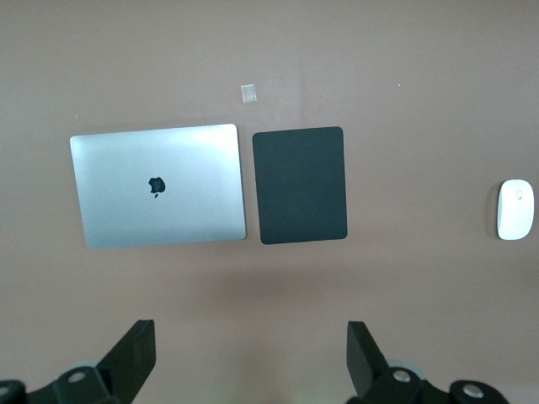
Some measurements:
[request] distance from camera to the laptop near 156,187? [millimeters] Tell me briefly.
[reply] The estimated depth of the laptop near 156,187 from the camera is 591 mm.
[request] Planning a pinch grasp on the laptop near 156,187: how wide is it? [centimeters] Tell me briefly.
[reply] The real-world width of the laptop near 156,187 is close to 20.8 cm.
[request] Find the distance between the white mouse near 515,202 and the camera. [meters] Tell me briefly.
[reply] Along the camera's viewing axis, the white mouse near 515,202 is 0.584 m out.
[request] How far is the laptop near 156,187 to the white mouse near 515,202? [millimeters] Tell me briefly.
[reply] From the laptop near 156,187 to the white mouse near 515,202 it is 651 mm.
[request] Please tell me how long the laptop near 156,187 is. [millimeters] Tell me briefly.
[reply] Measured end to end, the laptop near 156,187 is approximately 303 mm.
